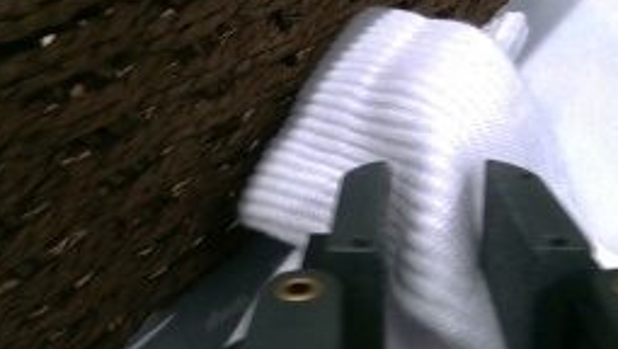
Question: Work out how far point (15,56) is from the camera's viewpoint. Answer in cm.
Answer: 8.7

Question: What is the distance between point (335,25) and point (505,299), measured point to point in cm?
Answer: 8.9

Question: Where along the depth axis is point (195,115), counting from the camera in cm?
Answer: 12.1

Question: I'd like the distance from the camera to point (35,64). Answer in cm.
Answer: 8.9

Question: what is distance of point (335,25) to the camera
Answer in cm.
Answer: 14.3

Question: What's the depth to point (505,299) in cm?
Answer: 8.4

